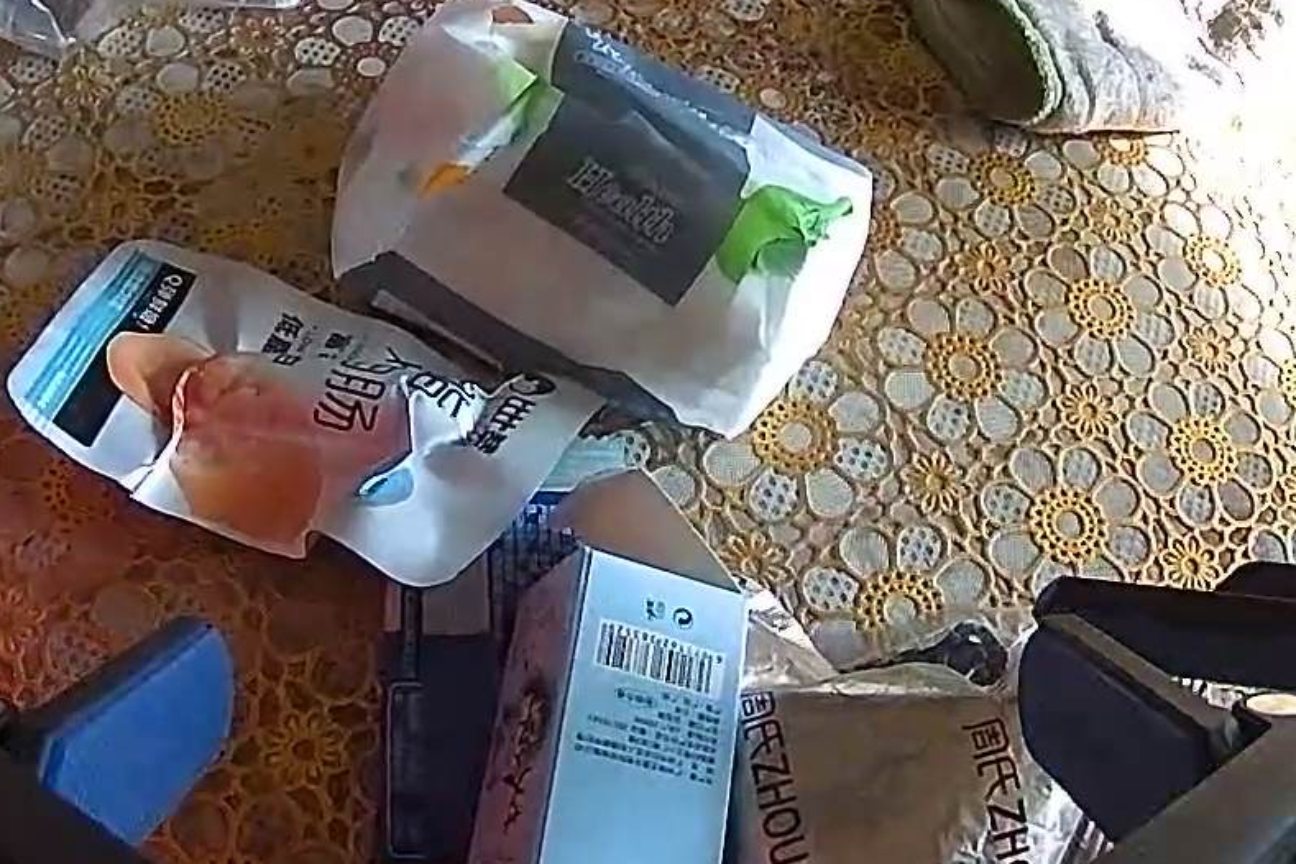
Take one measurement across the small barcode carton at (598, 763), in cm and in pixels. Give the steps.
True size: about 3.9 cm
Edges: (489, 750), (732, 780)
Apparent size = sqrt((732 - 489)^2 + (780 - 750)^2) = 245 px
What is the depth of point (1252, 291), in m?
0.32
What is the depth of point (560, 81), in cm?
24.2
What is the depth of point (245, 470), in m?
0.23
